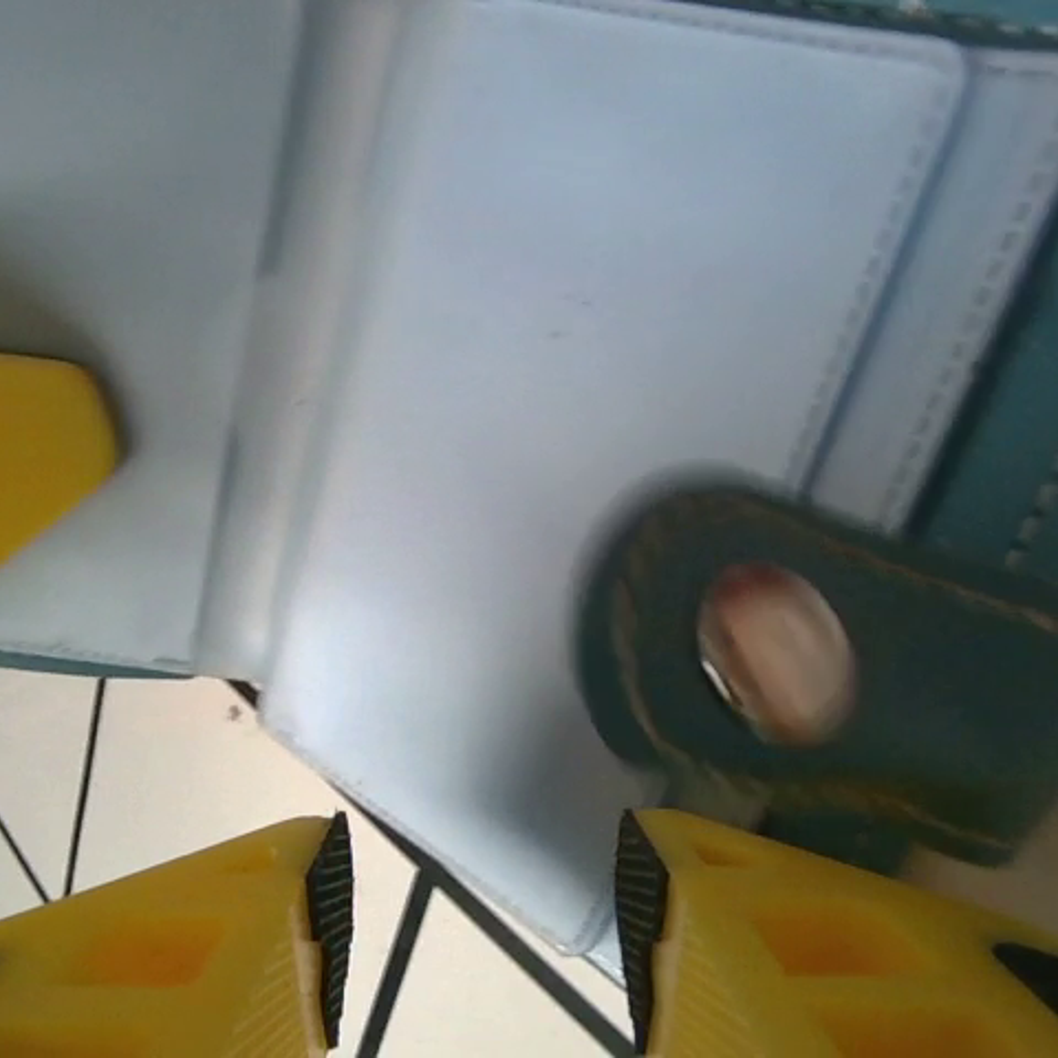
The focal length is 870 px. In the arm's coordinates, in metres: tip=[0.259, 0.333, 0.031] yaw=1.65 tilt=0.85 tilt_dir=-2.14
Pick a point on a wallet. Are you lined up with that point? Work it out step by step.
Wallet: at (415, 276)
Where the gripper would land if it went straight down: (587, 818)
Error right in the picture ≈ -0.015 m
Error up in the picture ≈ 0.067 m
Picture right, in the arm's axes = (cos(yaw), sin(yaw)) = (cos(1.65), sin(1.65)) = (-0.079, 0.997)
Picture up, in the arm's axes = (-sin(yaw), cos(yaw)) = (-0.997, -0.079)
Move = error right × picture right + error up × picture up = -0.015 × (-0.079, 0.997) + 0.067 × (-0.997, -0.079) = (-0.066, -0.020) m
New position = tip + move = (0.259, 0.333) + (-0.066, -0.020) = (0.193, 0.313) m
Length of the move = √((-0.066)² + (-0.020)²) = 0.069 m
Lined up (within 0.02 m)? 0.069 ≥ 0.02, so no
